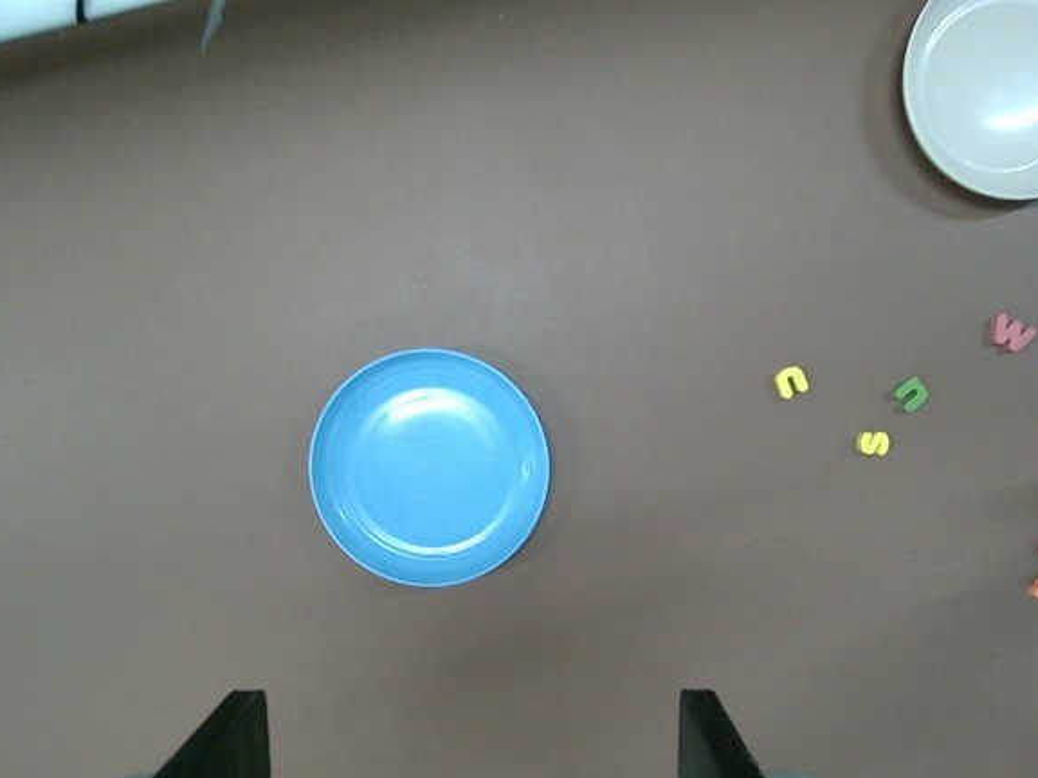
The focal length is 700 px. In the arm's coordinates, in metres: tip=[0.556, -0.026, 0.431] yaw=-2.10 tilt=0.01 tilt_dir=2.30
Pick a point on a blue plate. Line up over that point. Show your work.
Blue plate: pixel (427, 451)
Going straight down, the gripper lands at: (509, 462)
Error right in the picture ≈ -0.069 m
Error up in the picture ≈ 0.012 m
Picture right, in the arm's axes = (cos(yaw), sin(yaw)) = (cos(-2.10), sin(-2.10)) = (-0.505, -0.863)
Picture up, in the arm's axes = (-sin(yaw), cos(yaw)) = (0.863, -0.505)
Move = error right × picture right + error up × picture up = -0.069 × (-0.505, -0.863) + 0.012 × (0.863, -0.505) = (0.045, 0.053) m
New position = tip + move = (0.556, -0.026) + (0.045, 0.053) = (0.601, 0.027) m
Length of the move = √(0.045² + 0.053²) = 0.070 m
Lined up before moving (within 0.02 m)? 0.070 ≥ 0.02, so no
